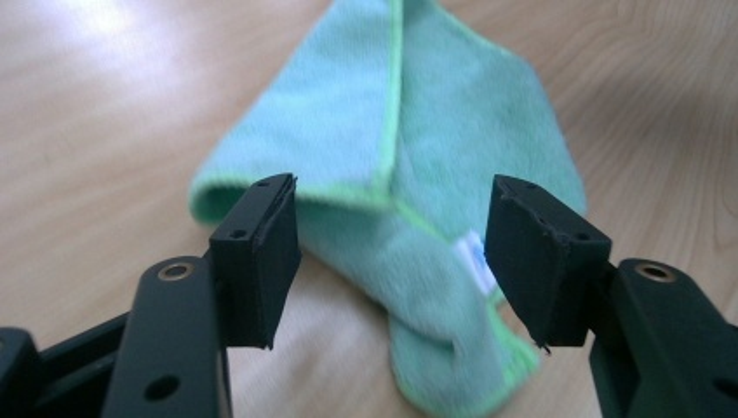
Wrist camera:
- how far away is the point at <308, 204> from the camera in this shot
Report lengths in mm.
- About 159 mm
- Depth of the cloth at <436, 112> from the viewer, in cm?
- About 22.2 cm
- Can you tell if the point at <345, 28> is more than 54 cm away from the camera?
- No
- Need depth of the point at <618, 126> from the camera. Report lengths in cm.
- About 23.4 cm
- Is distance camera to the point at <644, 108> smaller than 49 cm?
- Yes
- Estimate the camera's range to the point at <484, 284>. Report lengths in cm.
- About 16.3 cm
